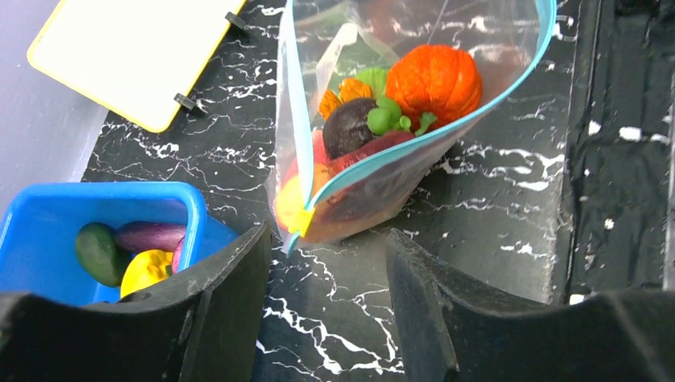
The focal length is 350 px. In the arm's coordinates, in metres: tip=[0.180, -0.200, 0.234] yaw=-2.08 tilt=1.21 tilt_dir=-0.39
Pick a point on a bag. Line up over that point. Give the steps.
Bag: pixel (350, 170)
Going straight down, the gripper lands at: (400, 278)
Offset right in the image ≈ 0.011 m (measured in the arm's xy plane; from this camera angle, the point appears left of the landing spot)
Offset up in the image ≈ 0.029 m
Image right, in the arm's axes = (cos(yaw), sin(yaw)) = (cos(-2.08), sin(-2.08)) = (-0.487, -0.873)
Image up, in the arm's axes = (-sin(yaw), cos(yaw)) = (0.873, -0.487)
Move = offset right * image right + offset up * image up = 0.011 * (-0.487, -0.873) + 0.029 * (0.873, -0.487) = (0.020, -0.024) m
Target = tip + move = (0.180, -0.200) + (0.020, -0.024) = (0.200, -0.224) m
Length of the move = sqrt(0.020^2 + (-0.024)^2) = 0.031 m
Already lined up (within 0.02 m)? 0.031 >= 0.02, so no
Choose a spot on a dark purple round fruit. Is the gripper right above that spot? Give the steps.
Dark purple round fruit: pixel (348, 134)
Going straight down, the gripper lands at: (400, 278)
Offset right in the image ≈ -0.013 m
Offset up in the image ≈ 0.093 m
Image right, in the arm's axes = (cos(yaw), sin(yaw)) = (cos(-2.08), sin(-2.08)) = (-0.487, -0.873)
Image up, in the arm's axes = (-sin(yaw), cos(yaw)) = (0.873, -0.487)
Move = offset right * image right + offset up * image up = -0.013 * (-0.487, -0.873) + 0.093 * (0.873, -0.487) = (0.088, -0.034) m
Target = tip + move = (0.180, -0.200) + (0.088, -0.034) = (0.268, -0.234) m
Length of the move = sqrt(0.088^2 + (-0.034)^2) = 0.094 m
Lined up (within 0.02 m)? 0.094 >= 0.02, so no
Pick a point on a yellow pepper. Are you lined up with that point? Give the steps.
Yellow pepper: pixel (146, 270)
Going straight down, the gripper lands at: (400, 278)
Offset right in the image ≈ -0.275 m
Offset up in the image ≈ 0.010 m
Image right, in the arm's axes = (cos(yaw), sin(yaw)) = (cos(-2.08), sin(-2.08)) = (-0.487, -0.873)
Image up, in the arm's axes = (-sin(yaw), cos(yaw)) = (0.873, -0.487)
Move = offset right * image right + offset up * image up = -0.275 * (-0.487, -0.873) + 0.010 * (0.873, -0.487) = (0.143, 0.235) m
Target = tip + move = (0.180, -0.200) + (0.143, 0.235) = (0.323, 0.035) m
Length of the move = sqrt(0.143^2 + 0.235^2) = 0.275 m
Lined up (within 0.02 m)? 0.275 >= 0.02, so no
